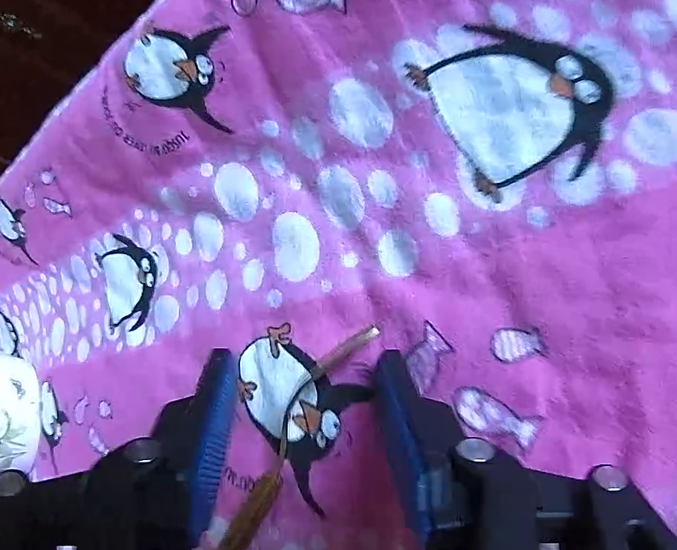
Question: Range to the pink penguin cloth @ <589, 241>? Roughly is fine. Spell it out.
Answer: four inches

Question: Which is closer: the small brown spoon @ <284, 441>, the spot at <29, 14>?
Answer: the small brown spoon @ <284, 441>

Question: Please verify whether the lens is less than 3.4 inches from the spot at <273, 339>. (Y/N)
Answer: N

Question: Tell me which of the spot at <386, 372> and the spot at <594, 433> is more distant from the lens.
Answer: the spot at <386, 372>

Question: please estimate depth for the spot at <286, 153>
Roughly is fine. Spell it out.
Answer: six inches

